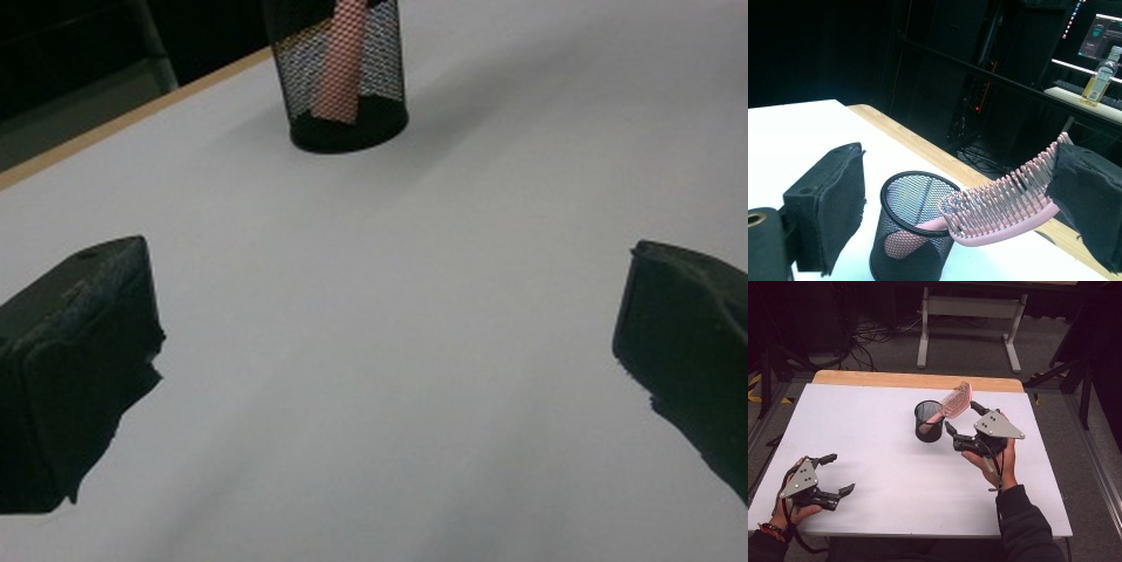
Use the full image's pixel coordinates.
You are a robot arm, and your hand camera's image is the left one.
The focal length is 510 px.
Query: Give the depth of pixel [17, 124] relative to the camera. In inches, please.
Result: 57.8 inches.
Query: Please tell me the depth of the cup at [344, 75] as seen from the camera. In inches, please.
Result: 11.8 inches.
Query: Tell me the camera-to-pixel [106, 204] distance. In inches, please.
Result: 12.6 inches.
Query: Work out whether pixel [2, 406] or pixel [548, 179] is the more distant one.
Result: Pixel [548, 179].
